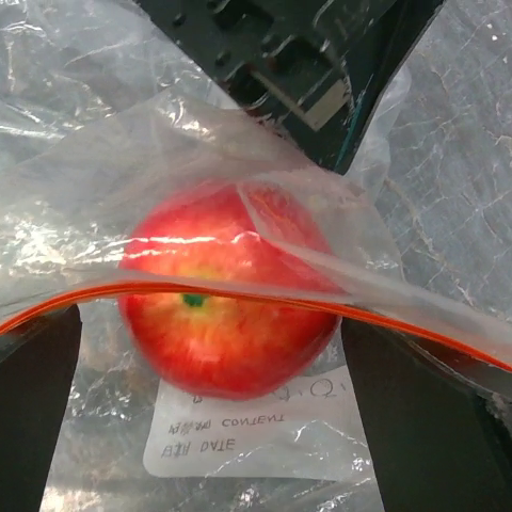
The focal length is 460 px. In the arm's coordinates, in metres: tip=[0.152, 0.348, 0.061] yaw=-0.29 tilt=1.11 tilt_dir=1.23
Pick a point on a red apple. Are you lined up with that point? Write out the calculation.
Red apple: at (225, 347)
Spot straight below the gripper: (210, 309)
Gap right in the picture: about 0.002 m
Gap up in the picture: about -0.013 m
Picture right, in the arm's axes = (cos(yaw), sin(yaw)) = (cos(-0.29), sin(-0.29)) = (0.958, -0.286)
Picture up, in the arm's axes = (-sin(yaw), cos(yaw)) = (0.286, 0.958)
Move = gap right * picture right + gap up * picture up = 0.002 * (0.958, -0.286) + (-0.013) * (0.286, 0.958) = (-0.002, -0.013) m
Target = tip + move = (0.152, 0.348) + (-0.002, -0.013) = (0.150, 0.335) m
Length of the move = sqrt((-0.002)^2 + (-0.013)^2) = 0.013 m
Lined up (within 0.02 m)? 0.013 < 0.02, so yes
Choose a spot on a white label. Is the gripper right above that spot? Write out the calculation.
White label: at (288, 434)
Spot straight below the gripper: (210, 309)
Gap right in the picture: about 0.037 m
Gap up in the picture: about -0.045 m
Picture right, in the arm's axes = (cos(yaw), sin(yaw)) = (cos(-0.29), sin(-0.29)) = (0.958, -0.286)
Picture up, in the arm's axes = (-sin(yaw), cos(yaw)) = (0.286, 0.958)
Move = gap right * picture right + gap up * picture up = 0.037 * (0.958, -0.286) + (-0.045) * (0.286, 0.958) = (0.023, -0.054) m
Target = tip + move = (0.152, 0.348) + (0.023, -0.054) = (0.175, 0.294) m
Length of the move = sqrt(0.023^2 + (-0.054)^2) = 0.059 m
Lined up (within 0.02 m)? 0.059 >= 0.02, so no
